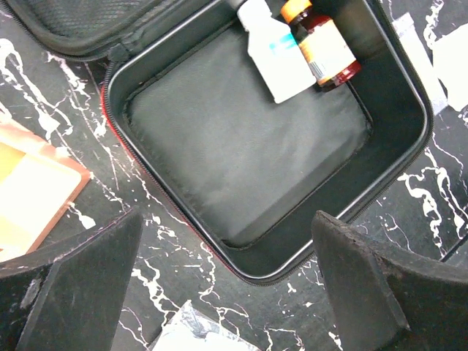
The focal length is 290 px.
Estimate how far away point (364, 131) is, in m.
0.35
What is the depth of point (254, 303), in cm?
34.3
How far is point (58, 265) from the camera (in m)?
0.08
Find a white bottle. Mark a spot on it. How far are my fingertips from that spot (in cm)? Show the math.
Where the fingertips would meet: pixel (224, 214), depth ≈ 14.9 cm
White bottle: pixel (275, 53), depth ≈ 27.7 cm
Forward = object depth − fingertip depth = 27.7 − 14.9 = 12.8 cm
Right of the fingertips ≈ 4.7 cm
Down from the fingertips ≈ -13.9 cm
Distance = √(forward² + right² + down²) = √(12.8² + 4.7² + (-13.9)²) = 19.5 cm
